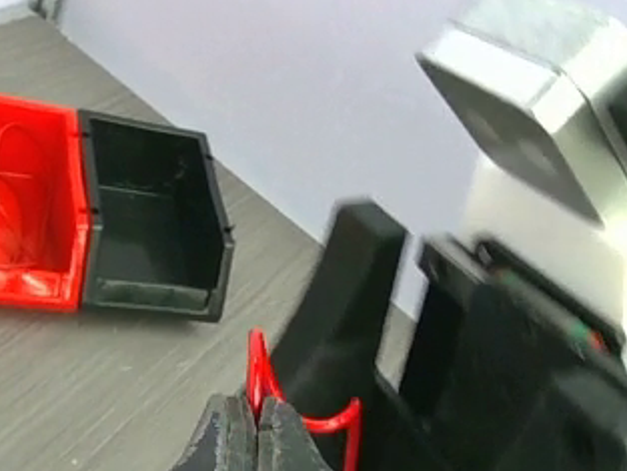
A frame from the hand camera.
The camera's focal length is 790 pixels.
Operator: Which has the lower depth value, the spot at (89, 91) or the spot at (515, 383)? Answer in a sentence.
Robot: The nearer one is the spot at (515, 383).
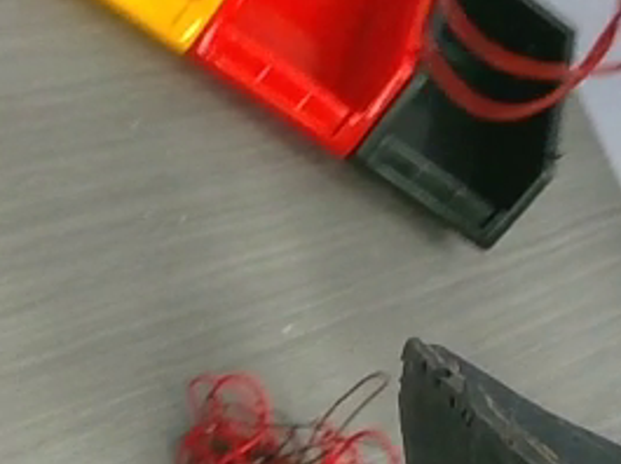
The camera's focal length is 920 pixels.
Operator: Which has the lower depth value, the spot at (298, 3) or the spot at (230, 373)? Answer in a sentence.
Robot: The nearer one is the spot at (230, 373).
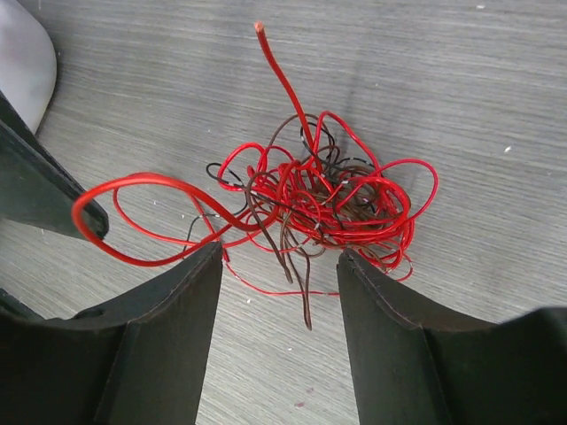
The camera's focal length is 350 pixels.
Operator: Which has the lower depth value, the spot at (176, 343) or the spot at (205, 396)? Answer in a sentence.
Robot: The nearer one is the spot at (176, 343).
